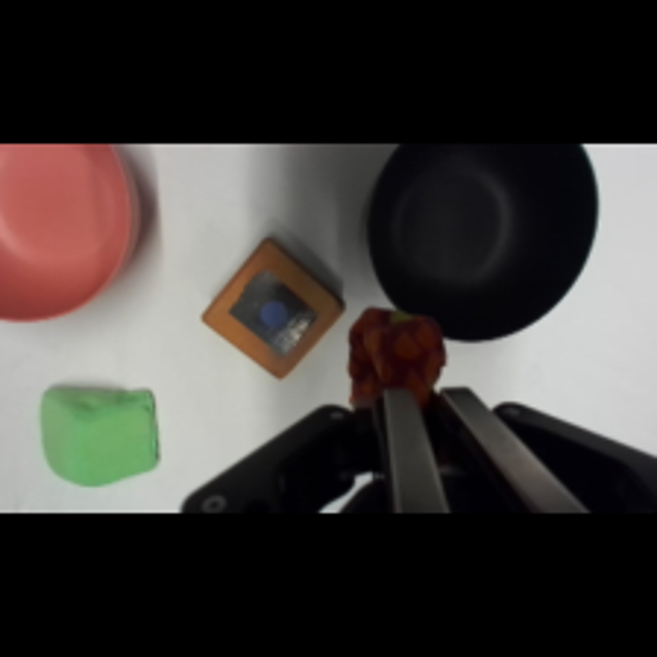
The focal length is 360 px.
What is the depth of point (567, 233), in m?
0.284
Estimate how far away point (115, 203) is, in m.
0.302
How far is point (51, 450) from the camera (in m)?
0.328
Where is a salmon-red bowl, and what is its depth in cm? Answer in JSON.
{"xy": [60, 227], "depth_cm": 30.3}
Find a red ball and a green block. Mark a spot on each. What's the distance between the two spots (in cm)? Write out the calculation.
Red ball: at (394, 353), depth ≈ 12.8 cm
Green block: at (101, 432), depth ≈ 31.5 cm
Difference across the image ≈ 24.1 cm
Depth difference = 31.5 - 12.8 = 18.7 cm
Total distance = sqrt(difference across the image^2 + depth difference^2) = sqrt(24.1^2 + 18.7^2) = 30.5 cm
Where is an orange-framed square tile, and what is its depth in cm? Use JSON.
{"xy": [274, 309], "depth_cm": 29.6}
